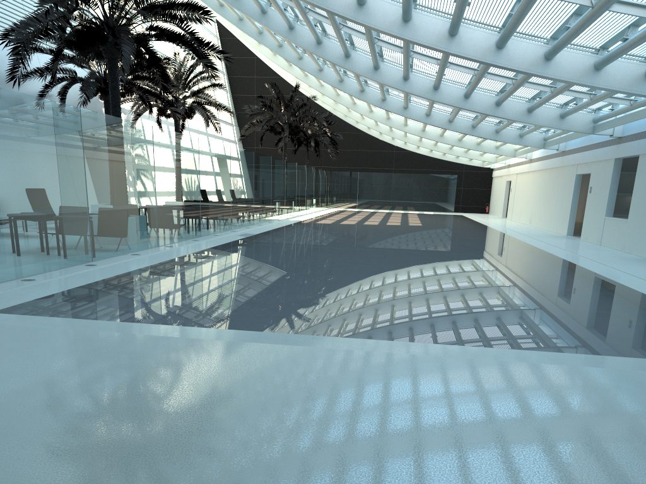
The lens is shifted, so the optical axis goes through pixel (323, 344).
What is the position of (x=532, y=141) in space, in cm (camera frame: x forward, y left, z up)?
(2212, -844, 816)

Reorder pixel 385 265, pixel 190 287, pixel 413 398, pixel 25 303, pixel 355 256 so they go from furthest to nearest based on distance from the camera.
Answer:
pixel 355 256, pixel 385 265, pixel 190 287, pixel 25 303, pixel 413 398

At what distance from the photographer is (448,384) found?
172 inches

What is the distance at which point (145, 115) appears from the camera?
26.4m

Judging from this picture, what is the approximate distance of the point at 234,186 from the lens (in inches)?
721

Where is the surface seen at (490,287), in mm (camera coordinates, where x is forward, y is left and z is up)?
(9171, -2793, 944)

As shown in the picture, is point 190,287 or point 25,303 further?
point 190,287

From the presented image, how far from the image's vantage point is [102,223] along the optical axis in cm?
1040

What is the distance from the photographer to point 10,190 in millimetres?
7911

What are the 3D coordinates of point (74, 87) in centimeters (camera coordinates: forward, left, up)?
(2075, 939, 968)

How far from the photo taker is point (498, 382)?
4.43 meters

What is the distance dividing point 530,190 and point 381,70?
1425cm

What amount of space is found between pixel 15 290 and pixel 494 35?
9.75m

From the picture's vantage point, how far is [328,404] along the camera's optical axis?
3.87 meters

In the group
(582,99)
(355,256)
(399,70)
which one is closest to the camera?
(355,256)

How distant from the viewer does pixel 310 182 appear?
107 feet

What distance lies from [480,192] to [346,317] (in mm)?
37297

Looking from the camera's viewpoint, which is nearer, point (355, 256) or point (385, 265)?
point (385, 265)

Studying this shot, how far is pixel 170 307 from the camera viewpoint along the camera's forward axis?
22.7 ft

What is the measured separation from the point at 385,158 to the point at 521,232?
21.0 metres

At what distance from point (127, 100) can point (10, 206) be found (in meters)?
17.4

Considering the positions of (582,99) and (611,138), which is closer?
(582,99)

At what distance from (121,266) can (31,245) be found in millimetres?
1720
